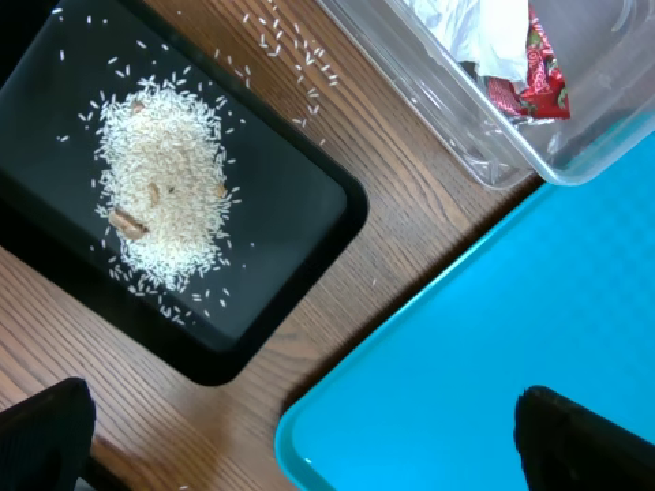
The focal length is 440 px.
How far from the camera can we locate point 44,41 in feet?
0.986

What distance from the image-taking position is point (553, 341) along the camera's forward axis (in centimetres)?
37.2

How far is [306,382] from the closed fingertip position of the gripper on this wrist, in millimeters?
283

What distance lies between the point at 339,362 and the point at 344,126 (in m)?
0.187

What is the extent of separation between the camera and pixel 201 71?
1.027ft

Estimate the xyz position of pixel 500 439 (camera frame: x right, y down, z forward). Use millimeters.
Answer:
(148, 168, 386)

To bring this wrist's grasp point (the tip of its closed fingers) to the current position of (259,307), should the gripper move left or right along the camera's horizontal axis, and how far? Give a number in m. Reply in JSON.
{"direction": "left", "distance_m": 0.049}

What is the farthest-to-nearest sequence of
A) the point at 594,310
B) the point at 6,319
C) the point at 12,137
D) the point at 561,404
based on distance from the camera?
1. the point at 594,310
2. the point at 6,319
3. the point at 12,137
4. the point at 561,404

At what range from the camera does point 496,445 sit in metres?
0.387

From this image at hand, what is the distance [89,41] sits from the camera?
303 millimetres

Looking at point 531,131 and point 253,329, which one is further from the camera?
point 253,329

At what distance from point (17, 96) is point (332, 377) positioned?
1.035 ft

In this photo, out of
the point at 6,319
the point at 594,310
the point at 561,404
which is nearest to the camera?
the point at 561,404

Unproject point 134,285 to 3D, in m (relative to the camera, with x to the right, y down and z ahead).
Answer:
(-0.151, 0.031, 0.339)

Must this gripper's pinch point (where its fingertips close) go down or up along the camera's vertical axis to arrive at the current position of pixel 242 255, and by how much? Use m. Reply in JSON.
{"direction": "up", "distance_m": 0.026}

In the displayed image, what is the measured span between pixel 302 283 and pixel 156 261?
11.4 cm

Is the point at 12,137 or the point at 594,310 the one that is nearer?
the point at 12,137

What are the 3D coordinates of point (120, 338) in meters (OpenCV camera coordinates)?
(-0.167, 0.075, 0.348)

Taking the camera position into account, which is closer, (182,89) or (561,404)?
(561,404)

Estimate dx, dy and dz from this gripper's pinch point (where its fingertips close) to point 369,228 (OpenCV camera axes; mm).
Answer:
(37, -47, 251)

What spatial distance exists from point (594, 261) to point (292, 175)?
0.250 meters

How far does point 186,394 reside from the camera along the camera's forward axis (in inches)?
14.20

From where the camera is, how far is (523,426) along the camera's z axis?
0.312 feet

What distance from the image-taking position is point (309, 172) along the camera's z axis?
33.3 centimetres

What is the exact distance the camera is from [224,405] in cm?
36.5

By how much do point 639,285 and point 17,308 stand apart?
0.499 metres

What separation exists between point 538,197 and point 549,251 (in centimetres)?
4.5
